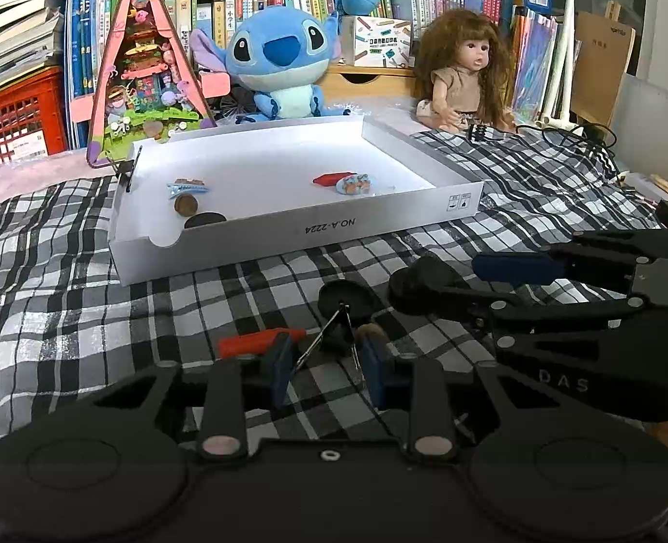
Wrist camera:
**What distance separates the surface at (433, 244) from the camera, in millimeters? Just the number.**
275

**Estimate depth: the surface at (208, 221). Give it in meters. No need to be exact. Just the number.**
0.26

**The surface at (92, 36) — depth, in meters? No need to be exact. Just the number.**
0.35

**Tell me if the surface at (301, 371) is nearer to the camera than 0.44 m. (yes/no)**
Yes.

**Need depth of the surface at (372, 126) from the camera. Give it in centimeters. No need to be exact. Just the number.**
44

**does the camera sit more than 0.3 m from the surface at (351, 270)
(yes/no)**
No.

